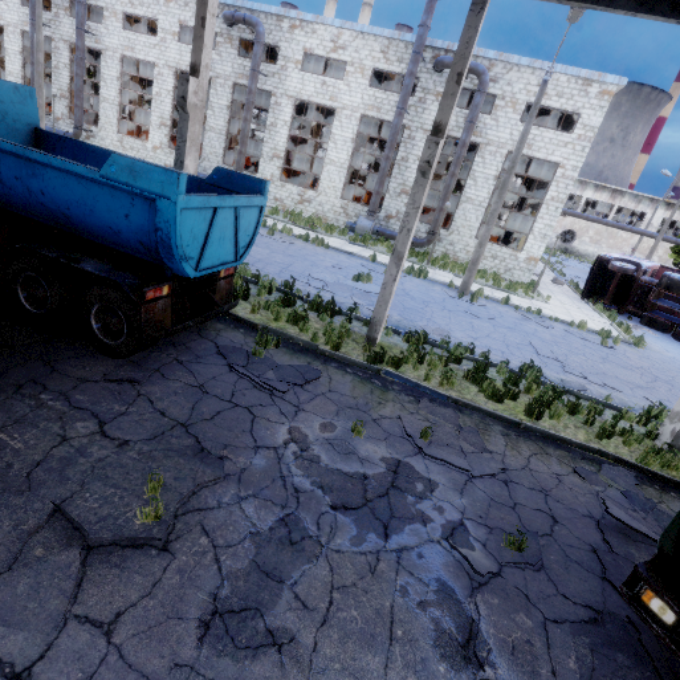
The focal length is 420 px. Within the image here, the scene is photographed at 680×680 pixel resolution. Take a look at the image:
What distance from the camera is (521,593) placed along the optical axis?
4981 mm

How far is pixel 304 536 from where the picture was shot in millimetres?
4873

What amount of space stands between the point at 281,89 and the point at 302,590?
29.5 meters

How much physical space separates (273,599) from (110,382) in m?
4.22

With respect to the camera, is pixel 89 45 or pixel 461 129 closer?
pixel 461 129

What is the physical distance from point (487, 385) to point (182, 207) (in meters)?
7.33

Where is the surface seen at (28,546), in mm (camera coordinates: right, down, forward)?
(-2924, 1938, 3907)

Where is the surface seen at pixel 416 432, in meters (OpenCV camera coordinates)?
(1.34, 1.62, 7.47)

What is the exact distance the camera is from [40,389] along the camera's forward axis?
19.5ft

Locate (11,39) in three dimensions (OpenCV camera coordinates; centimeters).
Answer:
(-2480, -2269, 3118)

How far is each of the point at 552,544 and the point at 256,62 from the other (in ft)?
95.4

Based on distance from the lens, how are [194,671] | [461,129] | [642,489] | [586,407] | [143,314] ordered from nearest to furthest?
1. [194,671]
2. [143,314]
3. [642,489]
4. [586,407]
5. [461,129]

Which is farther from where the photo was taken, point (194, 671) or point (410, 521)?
point (410, 521)

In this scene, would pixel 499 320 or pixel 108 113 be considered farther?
pixel 108 113

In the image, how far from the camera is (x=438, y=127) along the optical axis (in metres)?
8.98

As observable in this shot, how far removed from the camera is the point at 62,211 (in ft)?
22.1

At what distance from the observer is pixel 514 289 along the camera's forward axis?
22.6m

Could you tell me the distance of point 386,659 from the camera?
3.89 meters

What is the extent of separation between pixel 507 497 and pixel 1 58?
6066cm

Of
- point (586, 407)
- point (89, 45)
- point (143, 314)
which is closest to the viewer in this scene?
point (143, 314)

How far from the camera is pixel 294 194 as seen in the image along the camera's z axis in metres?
28.7

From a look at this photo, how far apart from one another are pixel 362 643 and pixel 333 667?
0.37 meters

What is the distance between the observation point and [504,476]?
23.1ft
